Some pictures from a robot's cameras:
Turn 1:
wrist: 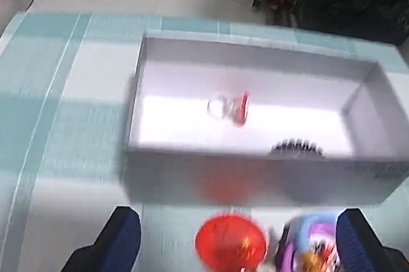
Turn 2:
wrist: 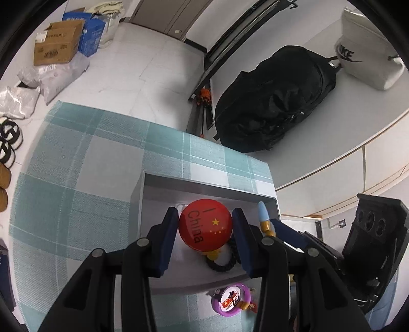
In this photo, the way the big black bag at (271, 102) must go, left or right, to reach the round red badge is left.
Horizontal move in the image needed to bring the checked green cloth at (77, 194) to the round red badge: right.
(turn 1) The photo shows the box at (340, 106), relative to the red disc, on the right.
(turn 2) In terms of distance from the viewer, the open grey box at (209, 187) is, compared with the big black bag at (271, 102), closer.
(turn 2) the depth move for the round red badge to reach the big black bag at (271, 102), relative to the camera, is farther
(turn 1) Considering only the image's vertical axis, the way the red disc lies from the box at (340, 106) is down.
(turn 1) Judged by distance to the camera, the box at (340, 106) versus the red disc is farther.
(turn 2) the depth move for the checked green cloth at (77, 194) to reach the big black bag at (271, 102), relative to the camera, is farther
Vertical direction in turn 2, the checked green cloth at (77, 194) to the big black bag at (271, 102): up.
